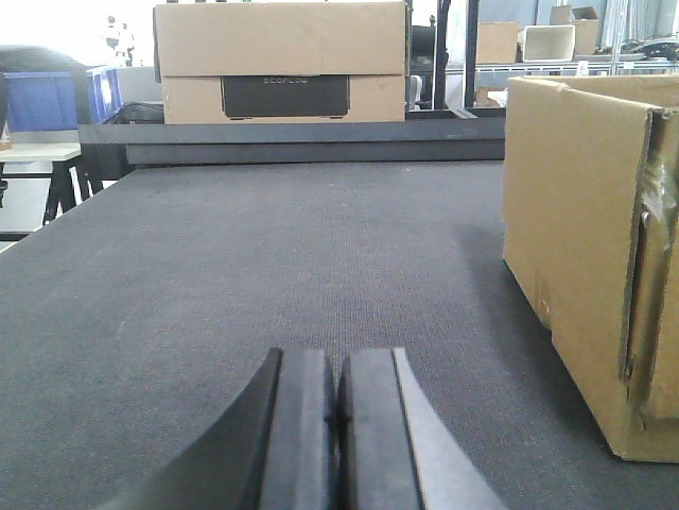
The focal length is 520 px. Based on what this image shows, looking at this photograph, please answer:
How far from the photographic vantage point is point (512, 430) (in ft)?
1.083

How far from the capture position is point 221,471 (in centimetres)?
7.0

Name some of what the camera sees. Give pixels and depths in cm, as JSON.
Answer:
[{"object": "carton", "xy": [594, 255], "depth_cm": 31.5}]

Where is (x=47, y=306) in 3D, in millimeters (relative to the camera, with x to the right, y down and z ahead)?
(-261, 71, 504)

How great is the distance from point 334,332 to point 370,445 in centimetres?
37.3

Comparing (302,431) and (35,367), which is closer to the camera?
(302,431)

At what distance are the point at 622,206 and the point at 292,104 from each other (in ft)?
2.688

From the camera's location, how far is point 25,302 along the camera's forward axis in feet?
1.691

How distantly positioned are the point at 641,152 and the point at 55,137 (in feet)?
5.206

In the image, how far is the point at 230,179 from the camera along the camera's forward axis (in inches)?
37.38

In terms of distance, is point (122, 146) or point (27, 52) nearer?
point (122, 146)

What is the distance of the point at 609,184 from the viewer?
0.290 meters

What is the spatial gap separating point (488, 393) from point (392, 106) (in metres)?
0.772

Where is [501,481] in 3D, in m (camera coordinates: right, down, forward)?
(0.097, 0.137, 0.293)

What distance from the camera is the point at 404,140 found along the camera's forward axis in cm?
104.3

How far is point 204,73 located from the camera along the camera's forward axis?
39.28 inches

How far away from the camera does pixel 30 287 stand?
546mm

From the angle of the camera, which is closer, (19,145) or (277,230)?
(277,230)
